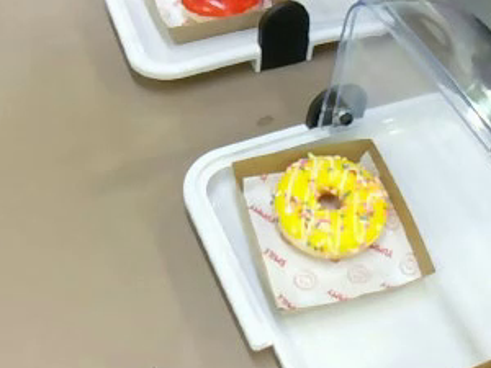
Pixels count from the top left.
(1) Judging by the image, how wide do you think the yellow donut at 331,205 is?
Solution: 3.6 in
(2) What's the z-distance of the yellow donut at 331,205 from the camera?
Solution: 18.9 in
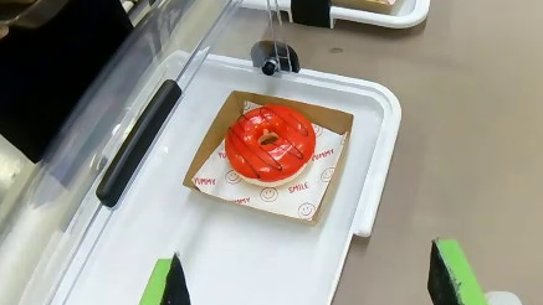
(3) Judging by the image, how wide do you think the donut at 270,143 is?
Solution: 3.5 in
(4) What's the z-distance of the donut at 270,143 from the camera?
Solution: 17.9 in
